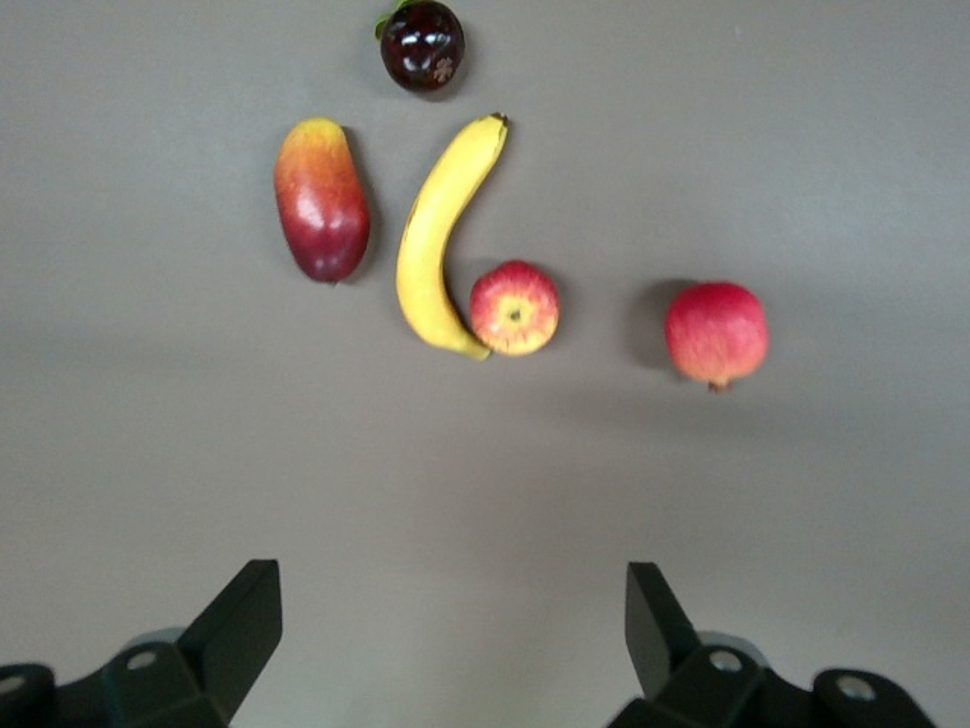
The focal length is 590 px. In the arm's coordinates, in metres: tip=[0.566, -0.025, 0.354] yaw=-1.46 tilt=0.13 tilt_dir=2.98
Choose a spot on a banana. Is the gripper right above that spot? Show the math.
Banana: pixel (438, 235)
Going straight down, the gripper lands at: (492, 353)
Offset right in the picture ≈ -0.038 m
Offset up in the picture ≈ 0.101 m
Picture right, in the arm's axes = (cos(yaw), sin(yaw)) = (cos(-1.46), sin(-1.46)) = (0.111, -0.994)
Picture up, in the arm's axes = (-sin(yaw), cos(yaw)) = (0.994, 0.111)
Move = offset right × picture right + offset up × picture up = -0.038 × (0.111, -0.994) + 0.101 × (0.994, 0.111) = (0.096, 0.049) m
New position = tip + move = (0.566, -0.025) + (0.096, 0.049) = (0.662, 0.024) m
Distance to move = √(0.096² + 0.049²) = 0.108 m
Lined up (within 0.02 m)? 0.108 ≥ 0.02, so no
